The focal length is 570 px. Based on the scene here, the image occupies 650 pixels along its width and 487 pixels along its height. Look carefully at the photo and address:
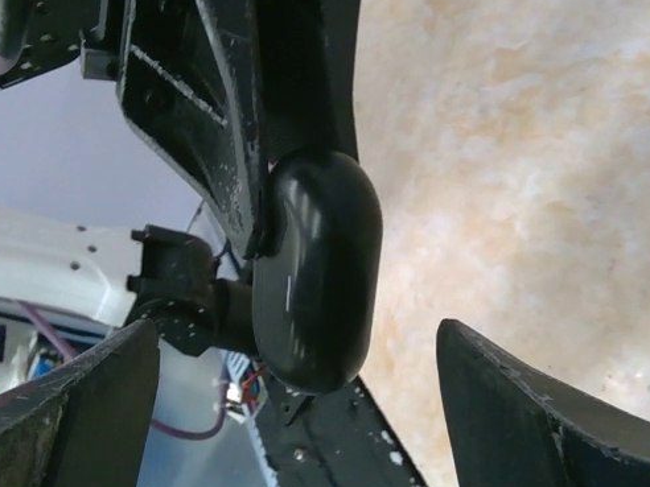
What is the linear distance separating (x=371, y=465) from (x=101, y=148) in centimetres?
51.6

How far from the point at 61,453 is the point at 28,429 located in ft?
0.035

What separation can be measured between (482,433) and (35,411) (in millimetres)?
80

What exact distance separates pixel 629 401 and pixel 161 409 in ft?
1.861

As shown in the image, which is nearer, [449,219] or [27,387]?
[27,387]

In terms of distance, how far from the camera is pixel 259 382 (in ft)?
1.743

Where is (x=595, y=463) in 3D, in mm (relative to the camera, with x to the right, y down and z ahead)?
(33, 27, 69)

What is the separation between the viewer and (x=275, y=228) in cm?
14.1

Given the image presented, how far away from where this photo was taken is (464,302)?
369 millimetres

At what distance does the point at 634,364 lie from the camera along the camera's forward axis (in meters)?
0.273

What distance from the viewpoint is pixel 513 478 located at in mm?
94

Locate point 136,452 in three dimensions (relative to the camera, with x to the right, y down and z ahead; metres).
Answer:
(-0.042, 0.047, 0.126)

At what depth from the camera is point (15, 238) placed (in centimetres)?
39.2

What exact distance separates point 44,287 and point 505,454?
37.9 cm

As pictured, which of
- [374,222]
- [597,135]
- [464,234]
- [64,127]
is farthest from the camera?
[64,127]

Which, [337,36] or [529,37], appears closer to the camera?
[337,36]

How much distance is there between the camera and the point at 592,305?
0.981 ft

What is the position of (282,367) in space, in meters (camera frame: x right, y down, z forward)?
(-0.011, 0.032, 0.146)

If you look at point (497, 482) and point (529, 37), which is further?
point (529, 37)

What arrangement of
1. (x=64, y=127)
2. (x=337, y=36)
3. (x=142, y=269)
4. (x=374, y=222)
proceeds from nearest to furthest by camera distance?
(x=374, y=222)
(x=337, y=36)
(x=142, y=269)
(x=64, y=127)

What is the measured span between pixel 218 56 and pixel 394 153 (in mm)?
345

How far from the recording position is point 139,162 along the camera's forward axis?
0.732m

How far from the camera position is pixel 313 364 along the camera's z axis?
0.142 metres
